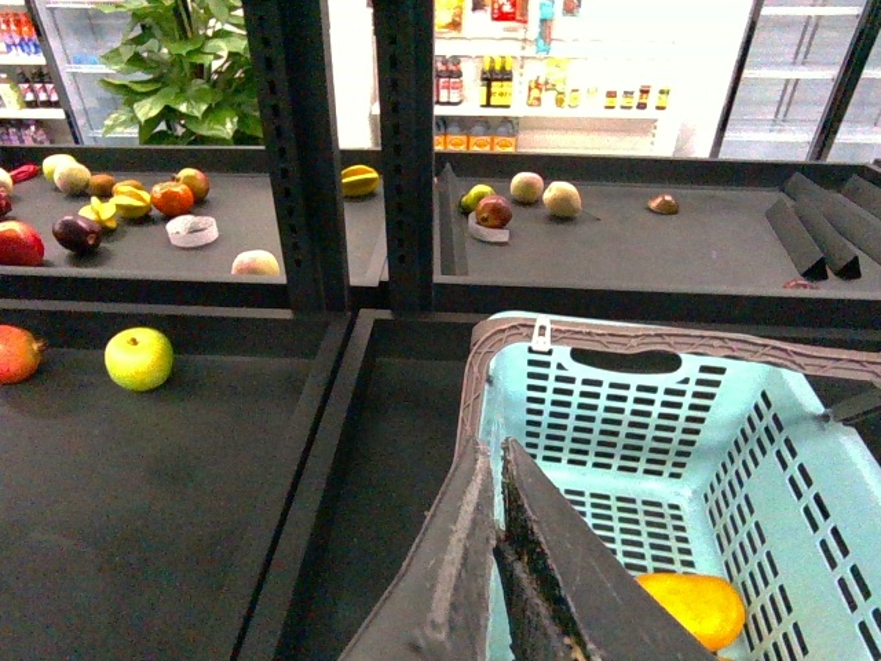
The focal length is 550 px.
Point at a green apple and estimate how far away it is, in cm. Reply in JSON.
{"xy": [139, 360], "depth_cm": 71.7}
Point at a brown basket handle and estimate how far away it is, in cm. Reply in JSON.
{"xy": [662, 342], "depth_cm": 33.0}
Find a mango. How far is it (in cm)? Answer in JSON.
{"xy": [694, 606], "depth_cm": 43.6}
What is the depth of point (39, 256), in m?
1.042
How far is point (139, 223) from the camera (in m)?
1.235
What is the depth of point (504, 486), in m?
0.099
